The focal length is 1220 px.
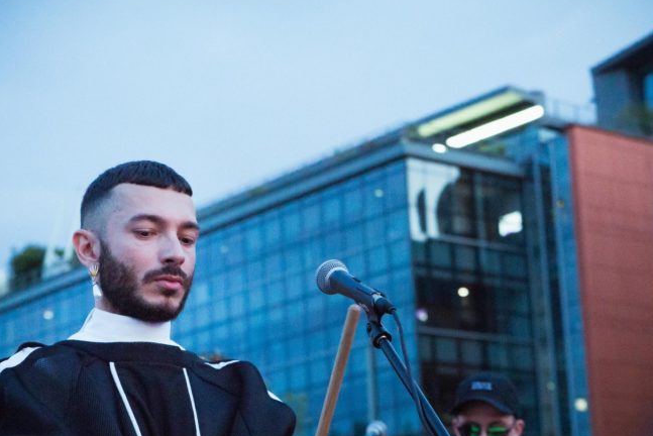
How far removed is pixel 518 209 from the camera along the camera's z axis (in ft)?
134

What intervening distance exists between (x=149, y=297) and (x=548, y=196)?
123 feet

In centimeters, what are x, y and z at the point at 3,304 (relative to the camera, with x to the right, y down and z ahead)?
(-1443, 386, 5448)

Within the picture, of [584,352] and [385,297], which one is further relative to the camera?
[584,352]

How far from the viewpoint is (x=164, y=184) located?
145 inches

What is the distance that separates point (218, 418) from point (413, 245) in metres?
34.6

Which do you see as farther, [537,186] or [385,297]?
[537,186]

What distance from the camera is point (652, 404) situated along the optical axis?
3.32 feet

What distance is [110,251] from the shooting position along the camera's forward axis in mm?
3582

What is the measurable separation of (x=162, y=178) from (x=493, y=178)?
37343 mm

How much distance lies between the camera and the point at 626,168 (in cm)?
4019

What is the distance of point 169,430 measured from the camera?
322cm

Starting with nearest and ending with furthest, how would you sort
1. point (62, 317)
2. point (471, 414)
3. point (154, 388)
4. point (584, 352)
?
point (154, 388) < point (471, 414) < point (584, 352) < point (62, 317)

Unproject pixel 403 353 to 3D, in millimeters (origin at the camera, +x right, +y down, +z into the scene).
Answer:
(222, 392, 3522)

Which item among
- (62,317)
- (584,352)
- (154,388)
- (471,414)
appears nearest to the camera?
(154,388)

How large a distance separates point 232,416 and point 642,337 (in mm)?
37208

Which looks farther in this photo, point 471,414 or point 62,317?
point 62,317

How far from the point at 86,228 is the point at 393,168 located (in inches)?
1391

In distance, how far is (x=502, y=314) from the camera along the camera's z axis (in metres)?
39.6

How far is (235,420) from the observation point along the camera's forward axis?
3.37 metres

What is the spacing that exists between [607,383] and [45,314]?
2475 cm

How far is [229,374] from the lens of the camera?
354 cm

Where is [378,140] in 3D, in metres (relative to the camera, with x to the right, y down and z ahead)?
(1.71, -2.51, 39.91)
